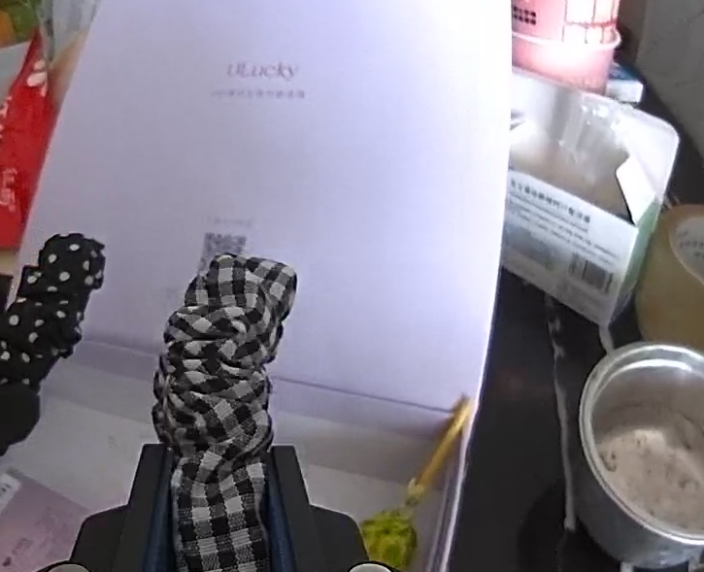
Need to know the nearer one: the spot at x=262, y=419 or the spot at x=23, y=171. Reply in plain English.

From the camera's viewpoint, the closer of the spot at x=262, y=419 and the spot at x=23, y=171 is the spot at x=262, y=419.

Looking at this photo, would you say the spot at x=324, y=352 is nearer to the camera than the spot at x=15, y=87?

yep

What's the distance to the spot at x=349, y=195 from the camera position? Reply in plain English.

The distance from the camera to the spot at x=349, y=195 comes out to 24.1 cm.

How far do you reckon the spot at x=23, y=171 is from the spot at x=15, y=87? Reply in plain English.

Taking depth into account, the spot at x=23, y=171 and the spot at x=15, y=87 are 7.1 cm apart.

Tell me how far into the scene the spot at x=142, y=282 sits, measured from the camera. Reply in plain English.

The spot at x=142, y=282 sits 24.9 cm from the camera.

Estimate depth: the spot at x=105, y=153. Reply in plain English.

From the viewpoint of this photo, the spot at x=105, y=153 is 26.7 cm away.

